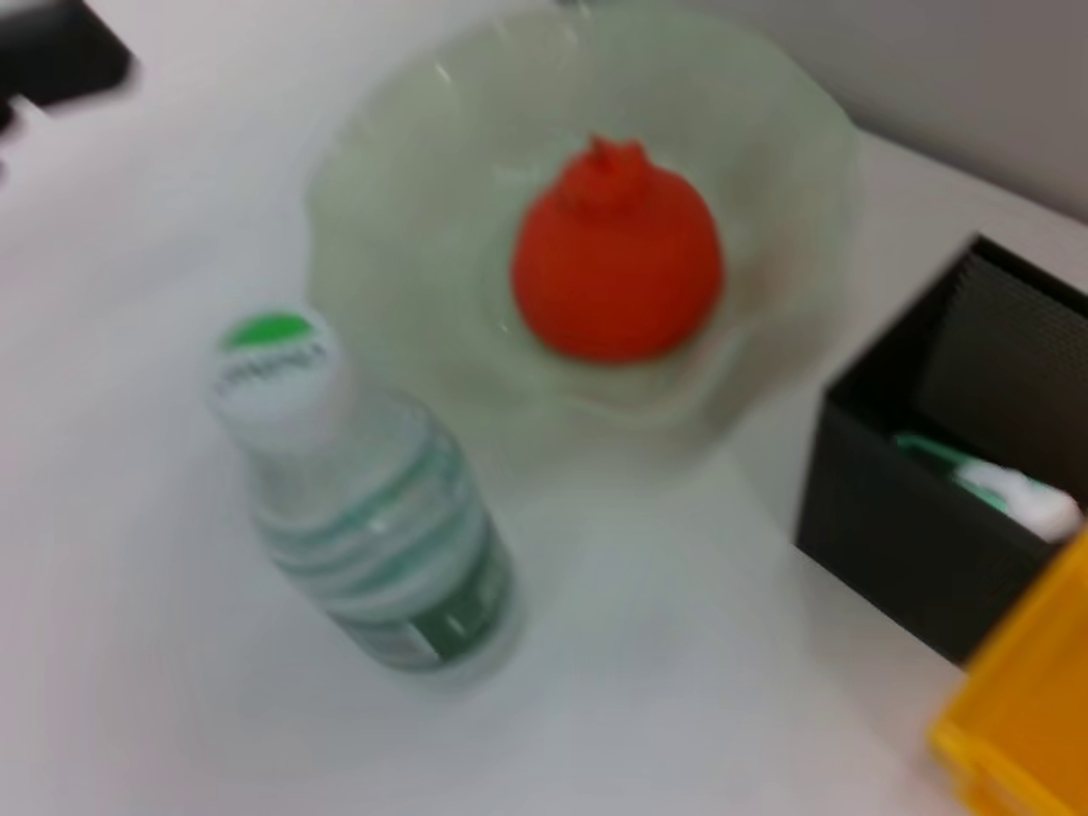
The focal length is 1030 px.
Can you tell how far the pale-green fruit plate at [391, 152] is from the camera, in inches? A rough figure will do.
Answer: 18
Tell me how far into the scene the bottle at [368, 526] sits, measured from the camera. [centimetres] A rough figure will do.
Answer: 26
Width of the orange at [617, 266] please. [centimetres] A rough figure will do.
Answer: 8
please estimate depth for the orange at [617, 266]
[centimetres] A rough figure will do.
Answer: 37
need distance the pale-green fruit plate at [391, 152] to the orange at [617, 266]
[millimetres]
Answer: 142
